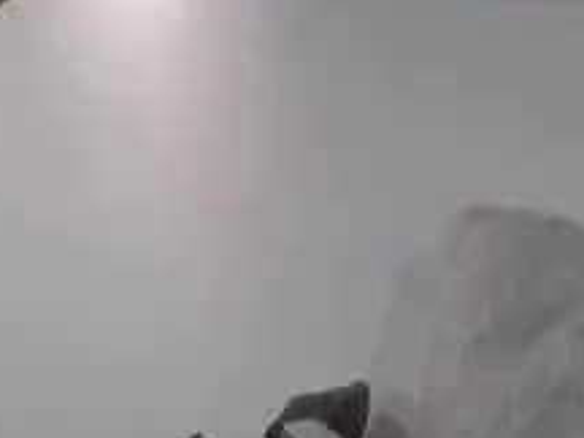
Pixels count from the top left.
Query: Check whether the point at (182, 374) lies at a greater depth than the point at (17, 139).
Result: Nope.
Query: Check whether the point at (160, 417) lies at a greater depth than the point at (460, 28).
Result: Nope.
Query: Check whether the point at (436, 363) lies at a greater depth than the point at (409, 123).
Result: Nope.
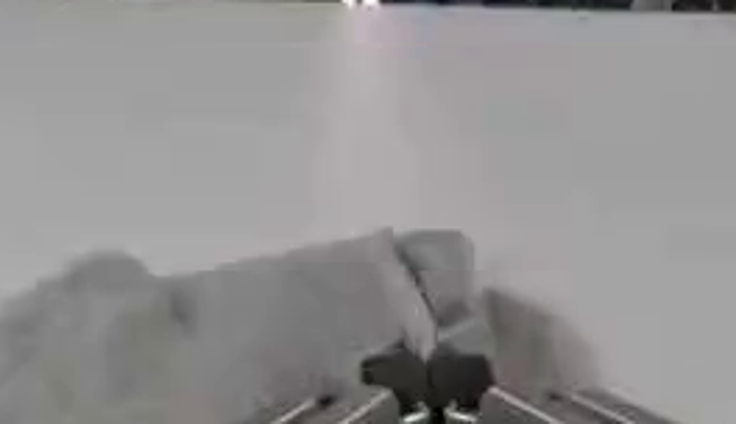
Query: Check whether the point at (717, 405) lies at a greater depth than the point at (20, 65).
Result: Nope.
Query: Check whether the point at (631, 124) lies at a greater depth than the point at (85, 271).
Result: Yep.
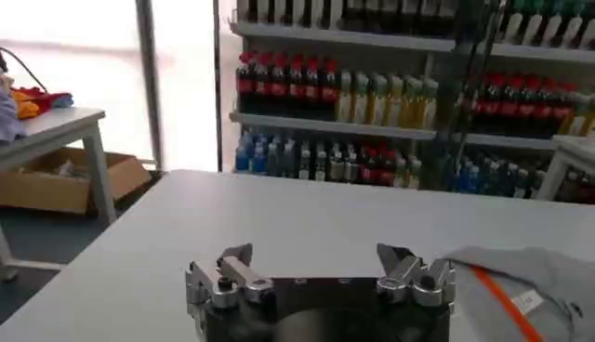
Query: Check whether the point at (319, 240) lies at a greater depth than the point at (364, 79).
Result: Nope.
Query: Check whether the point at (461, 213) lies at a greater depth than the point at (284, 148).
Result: Nope.
